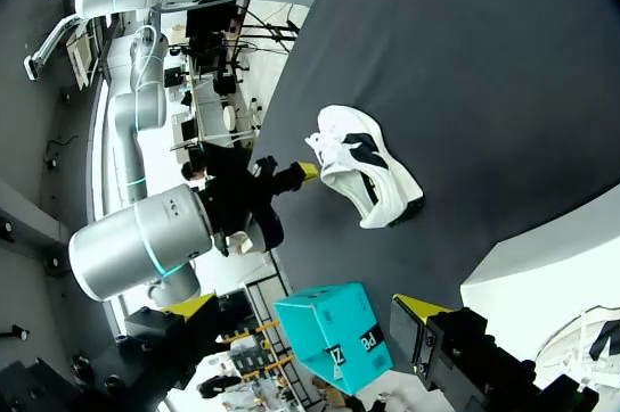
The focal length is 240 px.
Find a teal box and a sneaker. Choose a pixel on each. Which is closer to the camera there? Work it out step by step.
Teal box: pixel (334, 334), depth ~ 53.0 cm
Sneaker: pixel (359, 167), depth ~ 38.9 cm
Depths: 38.9 < 53.0
Closer: sneaker
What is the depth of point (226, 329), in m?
2.17
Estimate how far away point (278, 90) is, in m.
0.74
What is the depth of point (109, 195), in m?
2.80
